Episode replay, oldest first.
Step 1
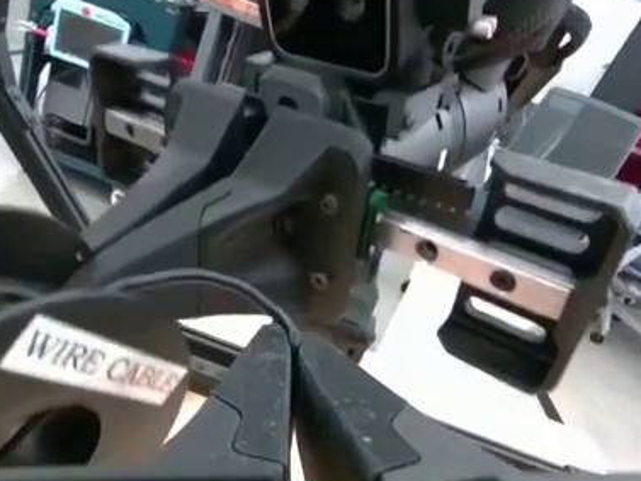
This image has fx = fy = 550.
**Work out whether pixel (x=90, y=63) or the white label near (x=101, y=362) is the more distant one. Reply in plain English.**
I think pixel (x=90, y=63).

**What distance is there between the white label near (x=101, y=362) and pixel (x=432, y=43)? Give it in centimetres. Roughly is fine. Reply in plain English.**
12 centimetres

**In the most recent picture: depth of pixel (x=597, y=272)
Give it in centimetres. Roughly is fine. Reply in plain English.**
Around 13 centimetres.

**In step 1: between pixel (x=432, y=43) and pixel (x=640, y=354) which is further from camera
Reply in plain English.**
It's pixel (x=640, y=354).

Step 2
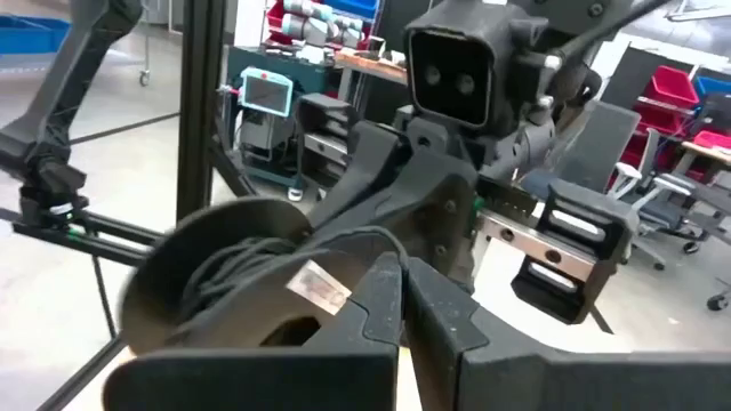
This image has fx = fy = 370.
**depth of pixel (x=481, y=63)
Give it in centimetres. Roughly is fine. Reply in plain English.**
Close to 15 centimetres.

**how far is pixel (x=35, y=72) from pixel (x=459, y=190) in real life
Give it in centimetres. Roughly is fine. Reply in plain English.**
It comes to 465 centimetres.

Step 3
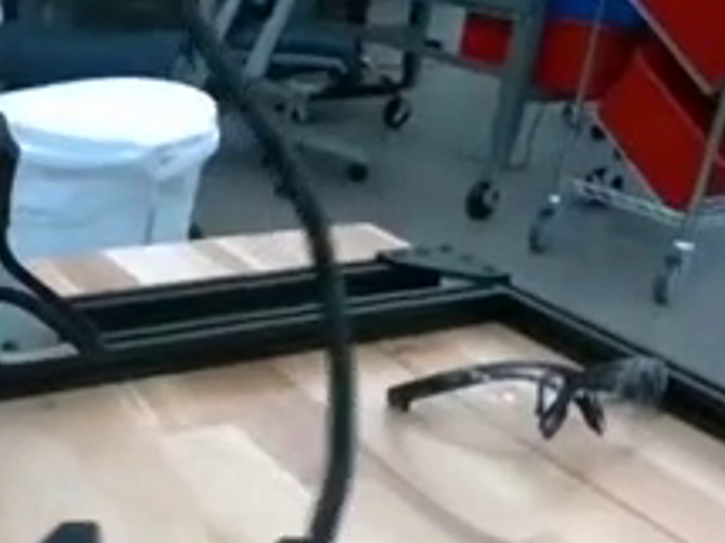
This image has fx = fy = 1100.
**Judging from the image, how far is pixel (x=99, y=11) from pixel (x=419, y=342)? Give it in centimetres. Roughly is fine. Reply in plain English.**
Around 245 centimetres, point to point.

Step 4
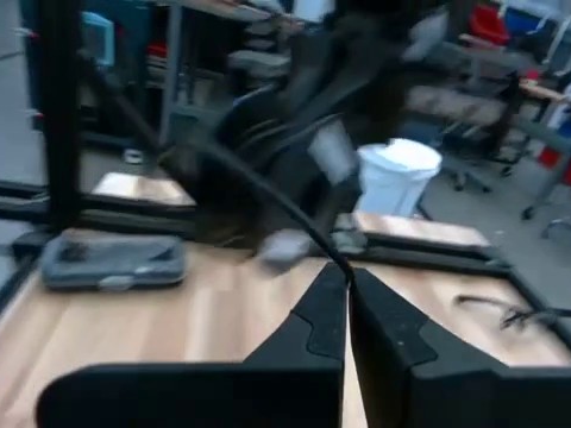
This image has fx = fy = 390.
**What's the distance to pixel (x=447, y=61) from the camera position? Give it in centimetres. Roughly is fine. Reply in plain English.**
It's 19 centimetres away.

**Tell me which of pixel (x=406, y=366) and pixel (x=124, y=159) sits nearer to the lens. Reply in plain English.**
Pixel (x=406, y=366) is closest.

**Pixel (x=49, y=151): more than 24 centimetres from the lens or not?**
yes

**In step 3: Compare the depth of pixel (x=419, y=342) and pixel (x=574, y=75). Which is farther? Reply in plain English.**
Looks like pixel (x=574, y=75).

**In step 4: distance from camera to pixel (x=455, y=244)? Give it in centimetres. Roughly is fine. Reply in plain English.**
Maybe 71 centimetres.

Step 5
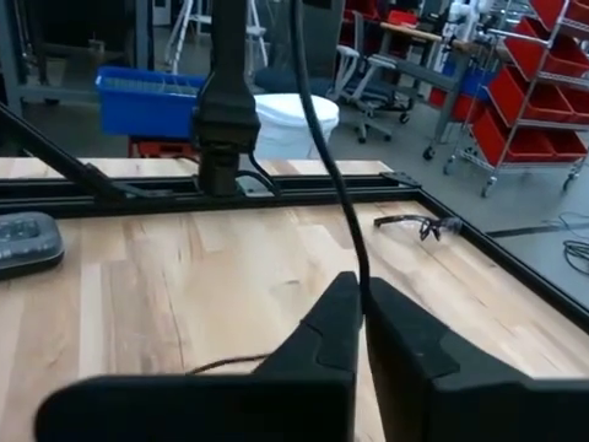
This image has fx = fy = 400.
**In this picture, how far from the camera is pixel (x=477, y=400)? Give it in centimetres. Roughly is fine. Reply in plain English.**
That's 4 centimetres.

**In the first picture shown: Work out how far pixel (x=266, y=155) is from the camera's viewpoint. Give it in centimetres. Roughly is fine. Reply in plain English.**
About 13 centimetres from the camera.

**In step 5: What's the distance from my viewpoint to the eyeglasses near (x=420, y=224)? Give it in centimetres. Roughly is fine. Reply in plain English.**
Maybe 64 centimetres.

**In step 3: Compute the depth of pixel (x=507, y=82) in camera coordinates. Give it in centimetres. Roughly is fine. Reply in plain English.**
It's about 359 centimetres away.

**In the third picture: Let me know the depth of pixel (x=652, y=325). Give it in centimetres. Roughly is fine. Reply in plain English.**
About 294 centimetres from the camera.

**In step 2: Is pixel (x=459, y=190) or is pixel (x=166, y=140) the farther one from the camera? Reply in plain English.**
Pixel (x=166, y=140) lies farther out.

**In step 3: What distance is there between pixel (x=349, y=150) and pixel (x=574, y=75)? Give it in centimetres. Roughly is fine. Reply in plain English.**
That's roughly 84 centimetres.

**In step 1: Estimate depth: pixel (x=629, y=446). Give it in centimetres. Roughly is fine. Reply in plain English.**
Somewhere near 236 centimetres.

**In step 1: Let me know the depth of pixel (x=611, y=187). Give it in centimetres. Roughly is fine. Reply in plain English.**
Around 13 centimetres.

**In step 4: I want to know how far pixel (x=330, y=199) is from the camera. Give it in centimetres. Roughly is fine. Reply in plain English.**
It's about 18 centimetres away.

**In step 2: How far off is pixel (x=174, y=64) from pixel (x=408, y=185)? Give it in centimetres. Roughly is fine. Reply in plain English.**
588 centimetres

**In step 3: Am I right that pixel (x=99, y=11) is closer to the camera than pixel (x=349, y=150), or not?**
yes

